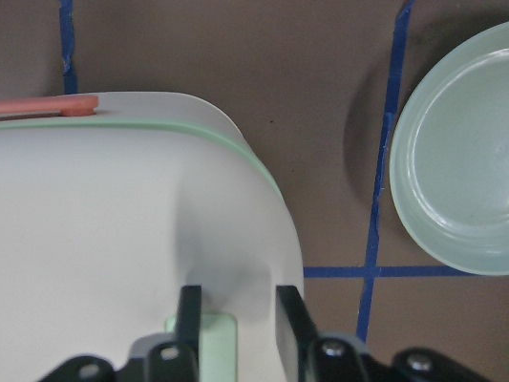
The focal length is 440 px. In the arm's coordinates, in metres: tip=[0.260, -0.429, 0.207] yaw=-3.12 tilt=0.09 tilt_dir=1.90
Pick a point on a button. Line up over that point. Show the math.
Button: at (218, 329)
Going straight down, the gripper lands at: (236, 301)
Offset right in the picture ≈ -0.007 m
Offset up in the picture ≈ -0.010 m
Picture right, in the arm's axes = (cos(yaw), sin(yaw)) = (cos(-3.12), sin(-3.12)) = (-1.000, -0.022)
Picture up, in the arm's axes = (-sin(yaw), cos(yaw)) = (0.022, -1.000)
Move = offset right × picture right + offset up × picture up = -0.007 × (-1.000, -0.022) + (-0.010) × (0.022, -1.000) = (0.007, 0.010) m
Target = tip + move = (0.260, -0.429) + (0.007, 0.010) = (0.267, -0.419) m
Length of the move = √(0.007² + 0.010²) = 0.012 m
Lined up already (within 0.02 m)? 0.012 < 0.02, so yes
